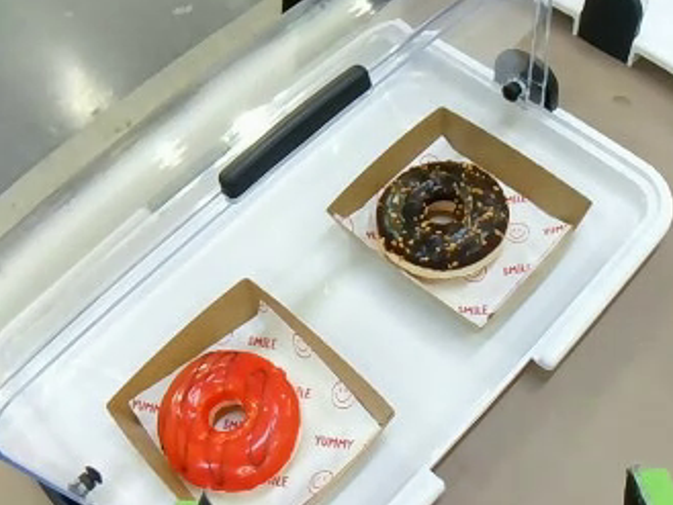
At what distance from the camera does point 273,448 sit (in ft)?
1.427

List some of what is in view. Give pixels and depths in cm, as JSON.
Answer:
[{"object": "red donut", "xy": [228, 416], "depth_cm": 45.4}, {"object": "chocolate donut", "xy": [444, 217], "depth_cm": 50.9}]

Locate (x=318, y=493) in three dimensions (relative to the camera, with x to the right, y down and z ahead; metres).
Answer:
(-0.013, 0.145, 0.431)

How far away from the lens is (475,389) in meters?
0.463

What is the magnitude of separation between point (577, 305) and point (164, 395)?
280mm

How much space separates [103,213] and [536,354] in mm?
274

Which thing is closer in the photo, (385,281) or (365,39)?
(365,39)

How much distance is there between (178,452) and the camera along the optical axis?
438 millimetres

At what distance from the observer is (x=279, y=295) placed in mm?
515

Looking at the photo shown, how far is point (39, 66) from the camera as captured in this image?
1919 mm

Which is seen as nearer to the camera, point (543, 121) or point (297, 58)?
point (297, 58)

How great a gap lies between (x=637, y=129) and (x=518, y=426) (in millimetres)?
273

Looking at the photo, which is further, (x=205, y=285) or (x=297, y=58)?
(x=205, y=285)

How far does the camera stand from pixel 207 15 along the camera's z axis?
6.408ft

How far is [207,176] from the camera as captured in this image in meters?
0.350

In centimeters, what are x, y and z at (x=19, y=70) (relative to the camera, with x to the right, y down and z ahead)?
(-89.7, -51.0, 192.0)

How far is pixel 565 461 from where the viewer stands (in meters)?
0.441

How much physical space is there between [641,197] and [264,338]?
0.288 meters
